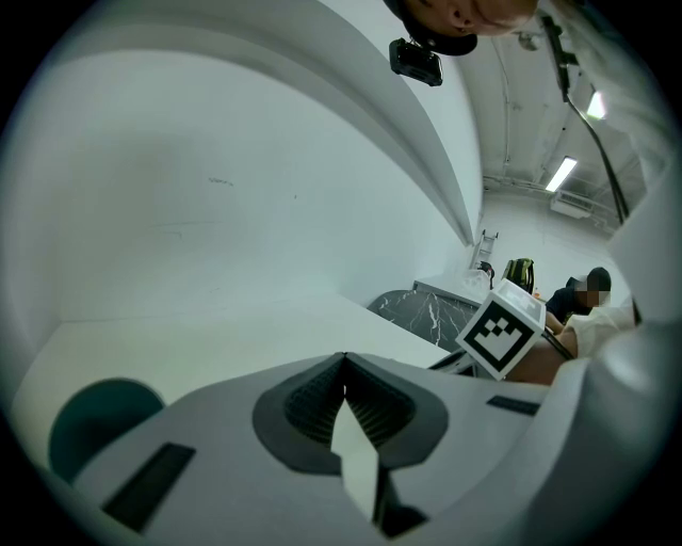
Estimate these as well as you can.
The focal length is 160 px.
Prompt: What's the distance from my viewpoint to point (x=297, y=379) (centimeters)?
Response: 6.8

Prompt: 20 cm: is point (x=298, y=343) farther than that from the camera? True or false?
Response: True.

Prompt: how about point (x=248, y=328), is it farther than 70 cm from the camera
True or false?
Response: False.

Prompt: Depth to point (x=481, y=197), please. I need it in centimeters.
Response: 257.4

